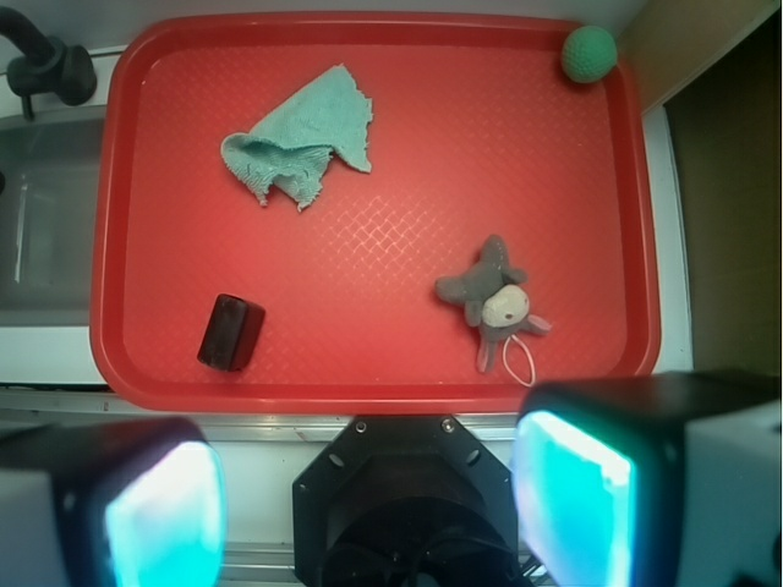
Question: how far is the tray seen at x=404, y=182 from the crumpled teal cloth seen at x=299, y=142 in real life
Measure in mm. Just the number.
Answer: 91

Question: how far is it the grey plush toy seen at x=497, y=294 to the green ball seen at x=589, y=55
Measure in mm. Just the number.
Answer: 214

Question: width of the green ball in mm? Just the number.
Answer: 45

